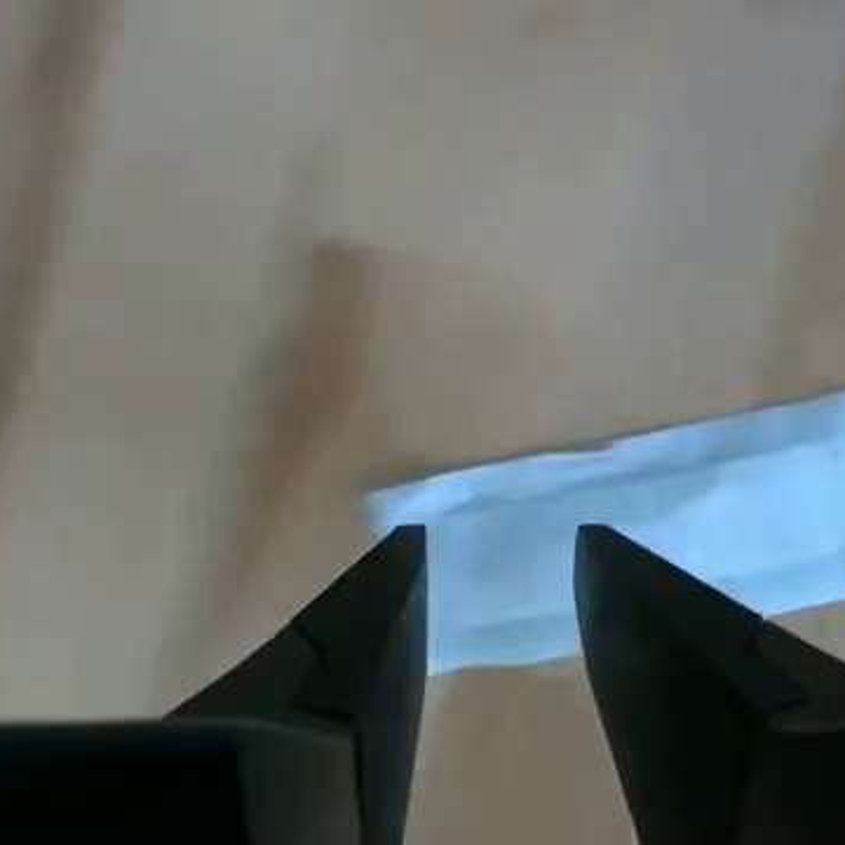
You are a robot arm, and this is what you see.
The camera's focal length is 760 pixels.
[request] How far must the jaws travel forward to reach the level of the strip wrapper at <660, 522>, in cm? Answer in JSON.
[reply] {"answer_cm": 2.6}
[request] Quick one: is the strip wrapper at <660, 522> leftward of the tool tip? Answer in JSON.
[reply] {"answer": false}
